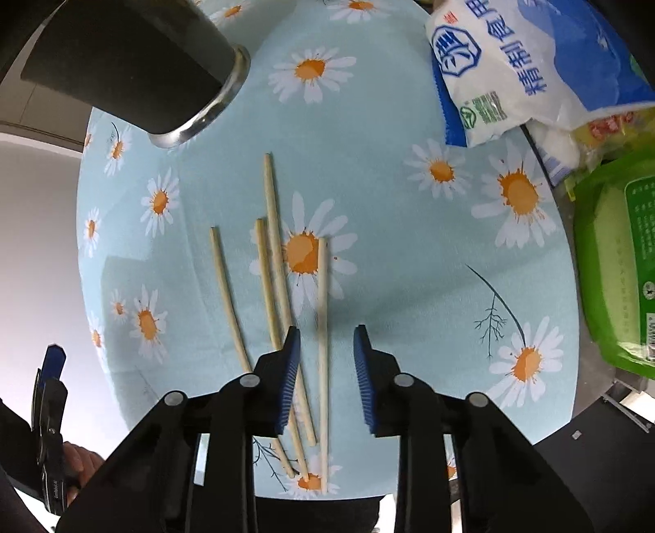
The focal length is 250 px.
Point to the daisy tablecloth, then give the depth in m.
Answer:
(389, 254), 0.131 m

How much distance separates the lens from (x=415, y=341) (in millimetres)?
129

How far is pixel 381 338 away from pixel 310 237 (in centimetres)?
6.9

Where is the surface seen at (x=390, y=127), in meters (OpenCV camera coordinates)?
(0.038, -0.085, 0.127)

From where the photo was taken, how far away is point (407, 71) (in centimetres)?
12.1

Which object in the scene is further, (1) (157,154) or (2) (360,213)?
(1) (157,154)

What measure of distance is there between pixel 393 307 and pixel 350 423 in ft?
0.262

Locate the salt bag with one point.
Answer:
(511,69)

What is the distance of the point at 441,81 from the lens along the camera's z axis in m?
0.113

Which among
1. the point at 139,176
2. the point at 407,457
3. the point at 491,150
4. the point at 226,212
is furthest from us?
the point at 139,176

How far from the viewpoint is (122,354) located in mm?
189

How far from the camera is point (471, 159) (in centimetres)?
11.7

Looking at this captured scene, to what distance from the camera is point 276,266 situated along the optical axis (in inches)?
5.66

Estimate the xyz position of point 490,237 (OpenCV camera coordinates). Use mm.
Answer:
(92, -19, 117)

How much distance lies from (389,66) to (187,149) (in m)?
0.163

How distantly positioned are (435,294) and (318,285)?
2.54 inches

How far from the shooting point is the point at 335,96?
13.3 centimetres

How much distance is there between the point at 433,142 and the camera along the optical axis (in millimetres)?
122

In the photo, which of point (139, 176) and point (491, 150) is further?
point (139, 176)
